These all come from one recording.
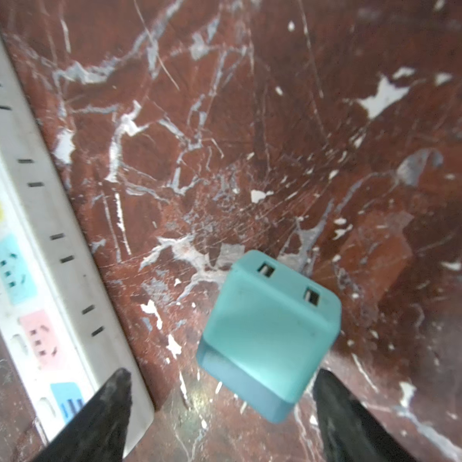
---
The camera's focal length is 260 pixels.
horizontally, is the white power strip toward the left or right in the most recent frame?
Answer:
Left.
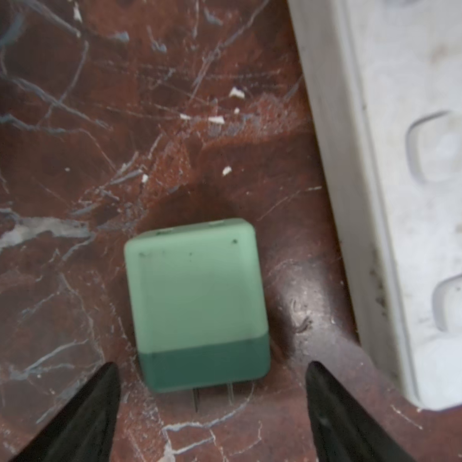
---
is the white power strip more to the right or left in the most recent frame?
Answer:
Right.
